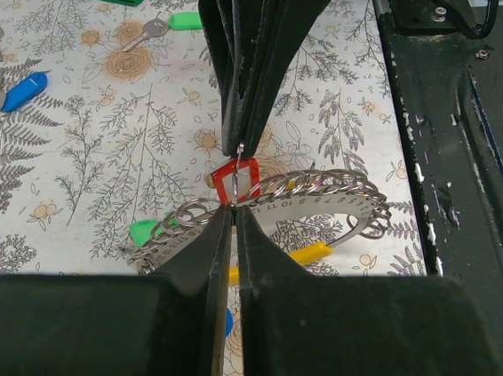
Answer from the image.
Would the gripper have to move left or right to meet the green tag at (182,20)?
From what I can see, left.
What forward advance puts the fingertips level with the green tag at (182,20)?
9.6 in forward.
